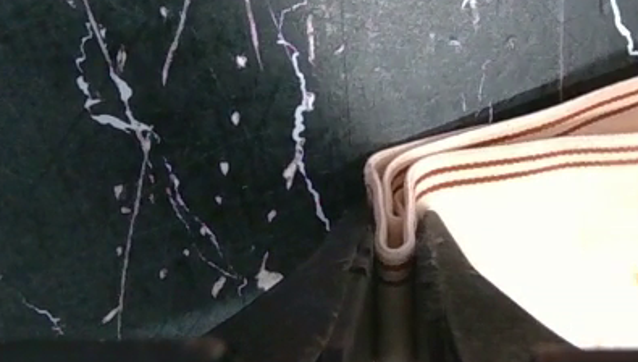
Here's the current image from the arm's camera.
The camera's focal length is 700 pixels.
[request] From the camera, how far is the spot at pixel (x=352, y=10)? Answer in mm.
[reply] 128 mm from the camera.
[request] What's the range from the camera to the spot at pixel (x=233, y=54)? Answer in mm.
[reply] It's about 127 mm away.
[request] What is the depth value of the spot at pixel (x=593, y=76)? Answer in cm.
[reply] Around 14.7 cm.
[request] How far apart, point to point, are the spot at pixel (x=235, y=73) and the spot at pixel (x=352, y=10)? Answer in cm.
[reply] About 2.5 cm apart.
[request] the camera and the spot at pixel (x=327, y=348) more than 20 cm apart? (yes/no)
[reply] no
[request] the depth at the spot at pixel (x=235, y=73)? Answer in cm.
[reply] The depth is 12.9 cm.
